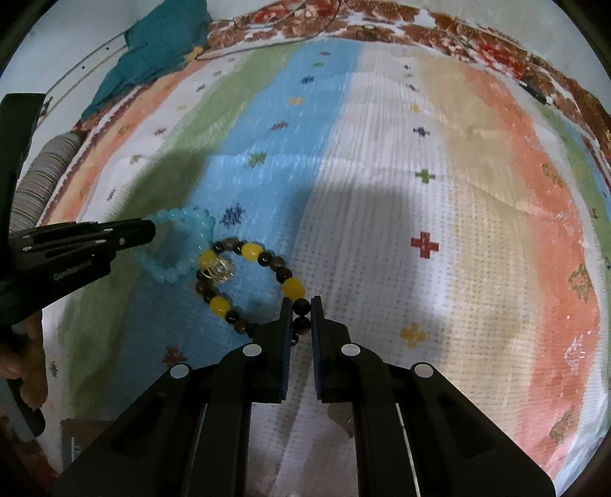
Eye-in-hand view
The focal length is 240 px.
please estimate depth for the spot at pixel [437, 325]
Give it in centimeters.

around 11.9 centimeters

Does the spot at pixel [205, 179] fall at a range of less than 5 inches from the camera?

no

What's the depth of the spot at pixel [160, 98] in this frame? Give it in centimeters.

around 32.6 centimeters

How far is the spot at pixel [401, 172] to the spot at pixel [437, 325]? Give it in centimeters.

around 11.6 centimeters

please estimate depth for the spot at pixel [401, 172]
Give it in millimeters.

around 167 millimeters

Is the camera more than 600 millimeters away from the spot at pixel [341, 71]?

no

